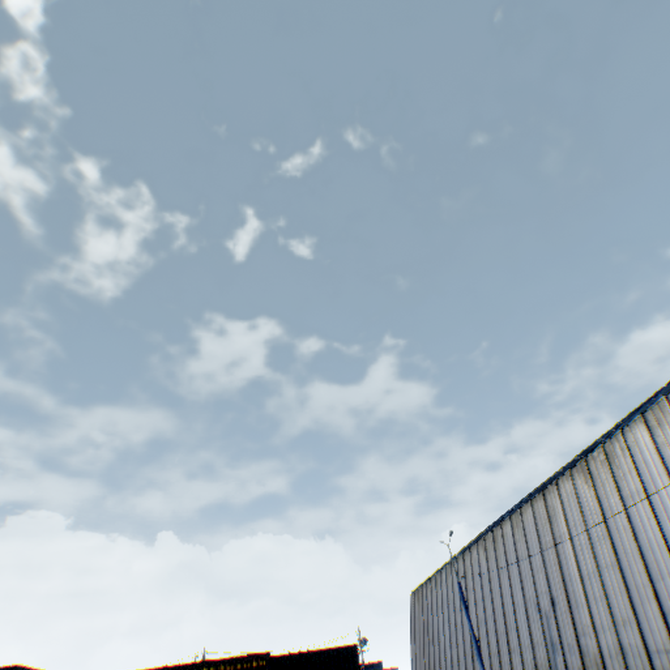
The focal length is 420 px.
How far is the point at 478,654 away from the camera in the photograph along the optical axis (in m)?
21.5

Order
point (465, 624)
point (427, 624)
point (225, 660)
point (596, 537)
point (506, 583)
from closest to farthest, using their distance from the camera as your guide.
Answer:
1. point (596, 537)
2. point (225, 660)
3. point (506, 583)
4. point (465, 624)
5. point (427, 624)

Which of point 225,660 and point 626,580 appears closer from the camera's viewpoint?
point 626,580

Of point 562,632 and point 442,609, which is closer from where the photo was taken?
point 562,632

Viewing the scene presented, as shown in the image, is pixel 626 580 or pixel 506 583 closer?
pixel 626 580

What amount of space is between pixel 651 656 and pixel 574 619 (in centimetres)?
478

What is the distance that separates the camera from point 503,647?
84.6ft

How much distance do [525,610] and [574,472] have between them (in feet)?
30.2

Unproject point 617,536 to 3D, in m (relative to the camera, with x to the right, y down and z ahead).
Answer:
(12.92, 9.22, 18.54)

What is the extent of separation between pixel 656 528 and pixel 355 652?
19429 mm

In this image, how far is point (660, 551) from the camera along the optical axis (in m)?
16.2

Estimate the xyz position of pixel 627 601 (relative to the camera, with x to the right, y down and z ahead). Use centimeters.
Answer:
(1247, 1136, 1715)

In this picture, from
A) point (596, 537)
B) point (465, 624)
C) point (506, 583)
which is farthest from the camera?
point (465, 624)

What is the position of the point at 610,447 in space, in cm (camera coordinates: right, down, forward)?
(1352, 554, 2004)

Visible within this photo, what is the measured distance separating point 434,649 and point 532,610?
17904 mm

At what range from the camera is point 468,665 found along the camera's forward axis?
29.8 meters

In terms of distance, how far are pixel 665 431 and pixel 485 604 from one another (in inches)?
772

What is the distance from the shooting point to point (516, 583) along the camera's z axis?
25.7 m

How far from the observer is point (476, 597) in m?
30.6

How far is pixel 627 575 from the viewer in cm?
1756

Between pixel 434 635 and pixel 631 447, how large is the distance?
29242 millimetres

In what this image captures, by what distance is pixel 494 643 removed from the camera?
26917mm

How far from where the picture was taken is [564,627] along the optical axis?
20.7 meters
